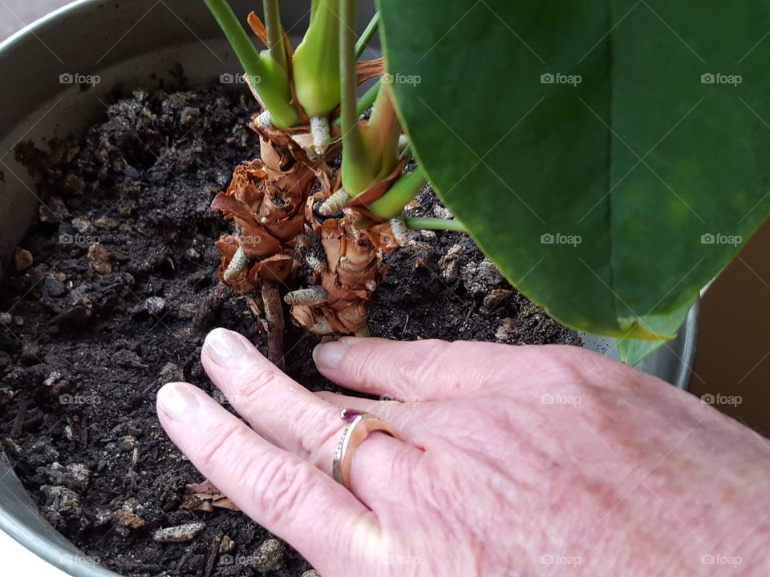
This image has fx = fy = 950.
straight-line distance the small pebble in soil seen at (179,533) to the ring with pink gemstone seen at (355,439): 3 inches
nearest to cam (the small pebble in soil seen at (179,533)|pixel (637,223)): Pixel (637,223)
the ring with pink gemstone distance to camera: 10 inches
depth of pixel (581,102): 7 inches
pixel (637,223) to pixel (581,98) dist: 1 inch
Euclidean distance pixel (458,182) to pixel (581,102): 1 inch
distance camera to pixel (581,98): 7 inches
